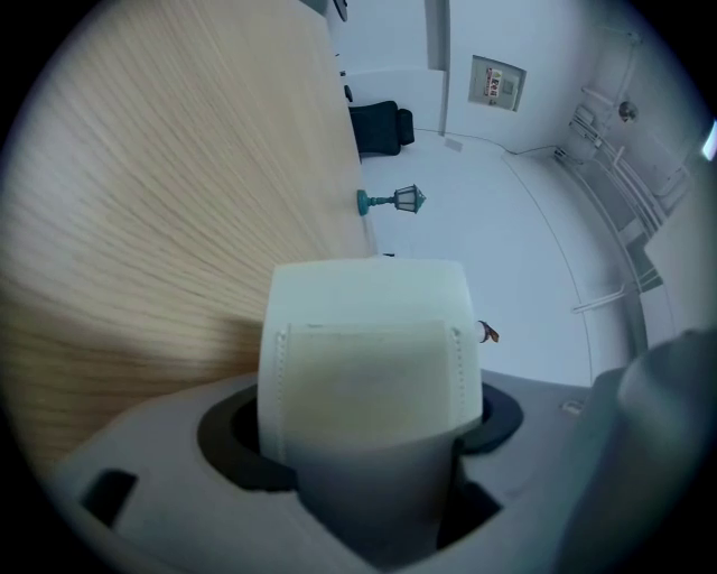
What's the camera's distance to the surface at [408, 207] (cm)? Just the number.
44.2
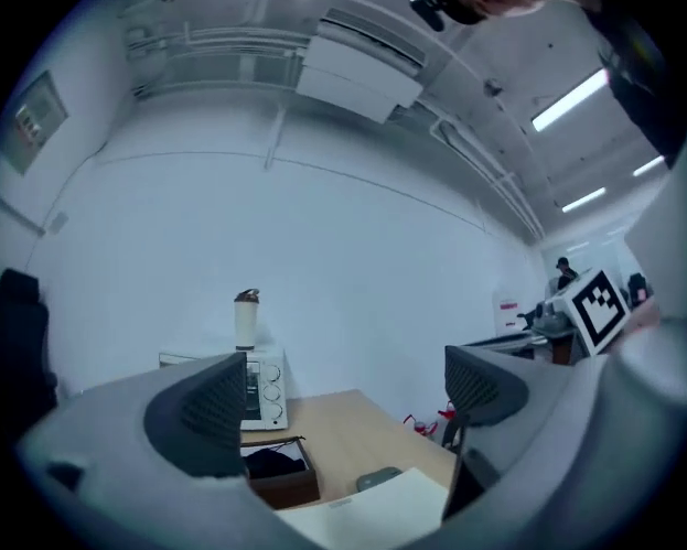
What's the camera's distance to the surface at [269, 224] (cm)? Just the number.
84.8
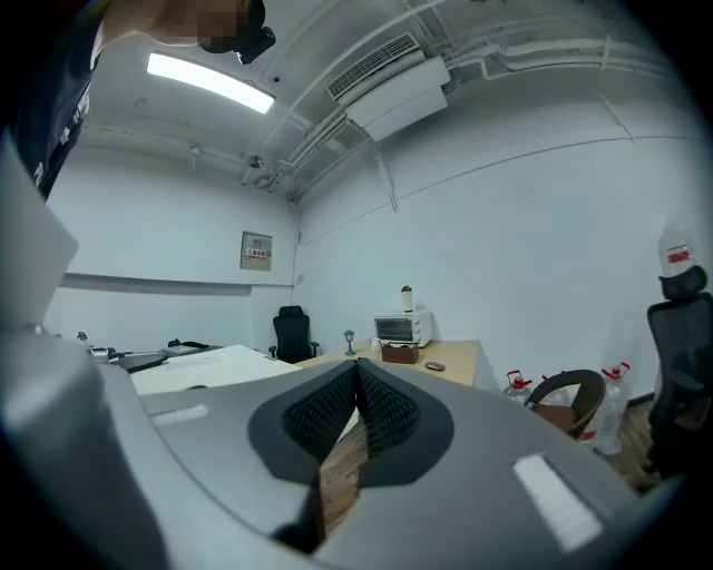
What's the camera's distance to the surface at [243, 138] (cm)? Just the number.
159.8
